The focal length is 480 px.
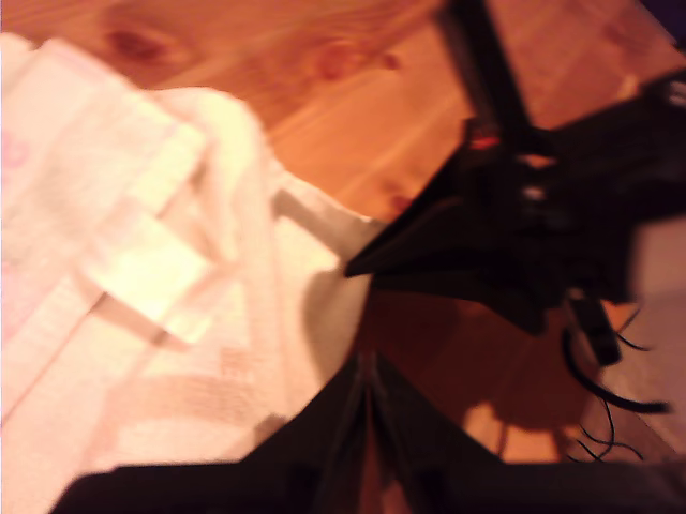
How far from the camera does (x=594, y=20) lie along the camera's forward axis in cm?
52.9

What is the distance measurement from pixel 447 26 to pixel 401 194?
0.157m

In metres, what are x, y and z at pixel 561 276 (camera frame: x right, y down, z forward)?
(0.075, 0.004, 0.177)

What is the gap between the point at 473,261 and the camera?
18.7cm

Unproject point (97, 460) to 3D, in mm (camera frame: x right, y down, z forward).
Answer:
(-95, 72, 180)

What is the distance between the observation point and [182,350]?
204 millimetres

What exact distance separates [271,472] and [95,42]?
0.968 ft

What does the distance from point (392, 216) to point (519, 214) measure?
0.139 meters

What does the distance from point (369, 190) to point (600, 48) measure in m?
0.368

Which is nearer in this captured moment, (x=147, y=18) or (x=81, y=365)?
(x=81, y=365)

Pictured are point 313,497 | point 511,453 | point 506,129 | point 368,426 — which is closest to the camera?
point 313,497

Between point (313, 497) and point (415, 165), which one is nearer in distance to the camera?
point (313, 497)

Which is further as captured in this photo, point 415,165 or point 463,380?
point 415,165

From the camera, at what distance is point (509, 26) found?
0.456 meters

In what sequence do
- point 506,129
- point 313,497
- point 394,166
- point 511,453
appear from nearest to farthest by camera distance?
point 313,497 < point 506,129 < point 511,453 < point 394,166

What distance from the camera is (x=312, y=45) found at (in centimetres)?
33.9

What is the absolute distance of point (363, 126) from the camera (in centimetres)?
32.2

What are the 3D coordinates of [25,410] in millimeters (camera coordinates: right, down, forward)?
(-121, 53, 178)

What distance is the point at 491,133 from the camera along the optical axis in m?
0.158

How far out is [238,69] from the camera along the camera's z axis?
30.5 cm

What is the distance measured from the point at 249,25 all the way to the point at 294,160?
11.0cm

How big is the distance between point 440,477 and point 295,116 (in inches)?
10.89

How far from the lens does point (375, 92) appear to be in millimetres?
341
